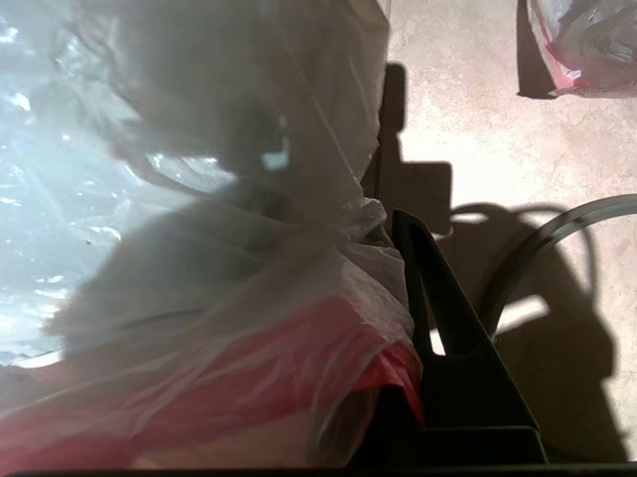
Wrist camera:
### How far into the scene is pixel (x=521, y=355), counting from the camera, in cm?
34.9 centimeters

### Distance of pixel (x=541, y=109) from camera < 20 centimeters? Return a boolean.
false

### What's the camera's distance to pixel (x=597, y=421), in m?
0.349 meters

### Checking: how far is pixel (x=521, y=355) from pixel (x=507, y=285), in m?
0.064 meters

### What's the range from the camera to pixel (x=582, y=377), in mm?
345 millimeters

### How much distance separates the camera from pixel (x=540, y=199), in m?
0.326 meters

